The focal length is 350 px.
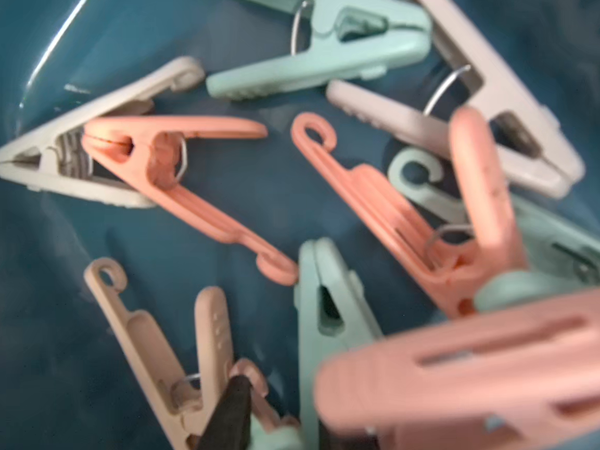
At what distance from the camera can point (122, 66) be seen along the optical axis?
0.11m

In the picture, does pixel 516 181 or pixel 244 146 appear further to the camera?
pixel 244 146

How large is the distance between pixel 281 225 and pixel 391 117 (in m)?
0.04

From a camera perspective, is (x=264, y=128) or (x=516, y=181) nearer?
(x=516, y=181)

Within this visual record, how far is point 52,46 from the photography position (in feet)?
0.37

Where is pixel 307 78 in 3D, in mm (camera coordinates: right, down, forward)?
(2, -36, 89)

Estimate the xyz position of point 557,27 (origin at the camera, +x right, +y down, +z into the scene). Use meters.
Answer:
(0.051, -0.037, 0.070)

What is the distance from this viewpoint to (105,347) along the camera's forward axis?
11.5cm

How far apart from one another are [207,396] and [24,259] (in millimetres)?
73

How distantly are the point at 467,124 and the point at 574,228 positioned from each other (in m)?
0.04

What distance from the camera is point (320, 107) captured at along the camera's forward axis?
0.10m

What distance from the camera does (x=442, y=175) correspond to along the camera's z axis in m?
0.09

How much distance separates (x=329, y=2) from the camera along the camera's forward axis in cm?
8.4

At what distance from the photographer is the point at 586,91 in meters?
0.07

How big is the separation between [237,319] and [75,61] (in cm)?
9.8

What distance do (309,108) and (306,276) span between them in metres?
0.04

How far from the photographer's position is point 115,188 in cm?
10.4

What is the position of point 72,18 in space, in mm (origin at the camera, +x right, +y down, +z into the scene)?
(-76, -64, 109)

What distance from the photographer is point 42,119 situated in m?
0.12

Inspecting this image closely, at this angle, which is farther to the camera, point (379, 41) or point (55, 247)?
point (55, 247)

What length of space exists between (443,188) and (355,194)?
23 millimetres
